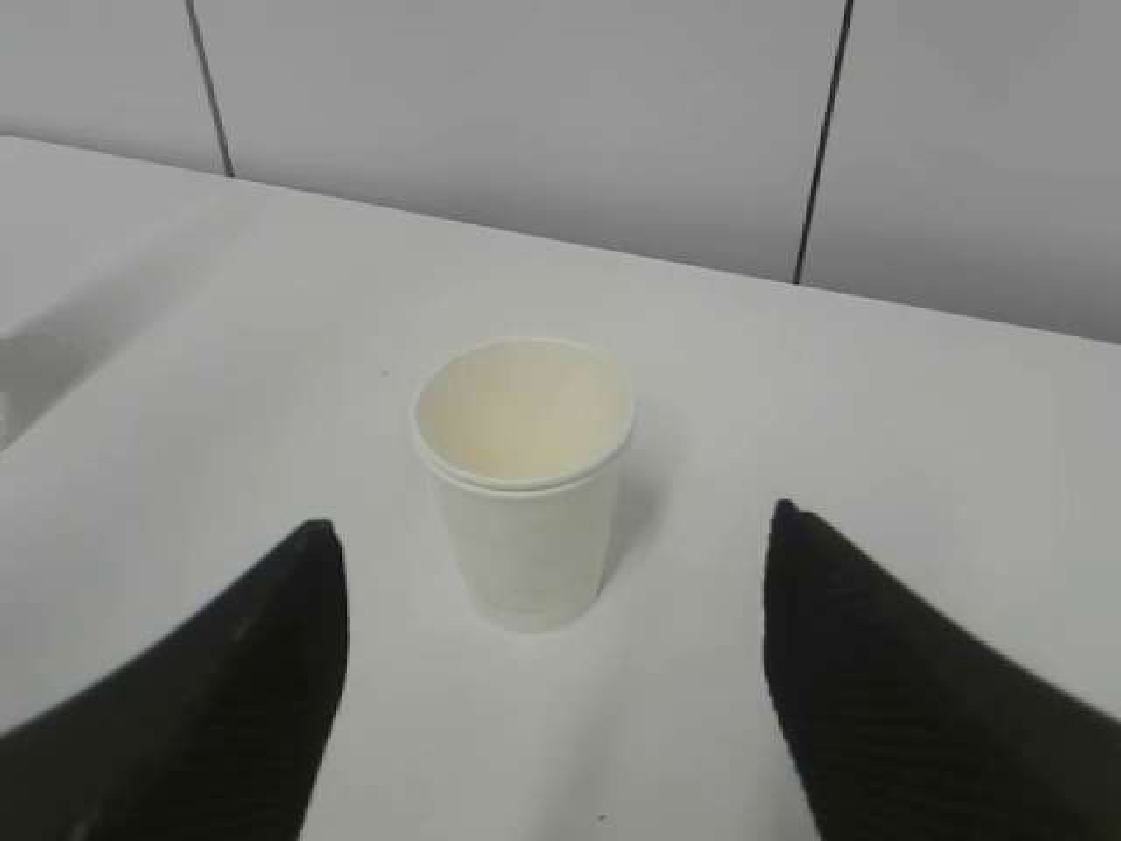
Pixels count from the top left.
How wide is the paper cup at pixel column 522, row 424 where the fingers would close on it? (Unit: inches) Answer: 2.5
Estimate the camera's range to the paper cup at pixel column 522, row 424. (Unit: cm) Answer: 31.9
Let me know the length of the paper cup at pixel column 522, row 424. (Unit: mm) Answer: 100
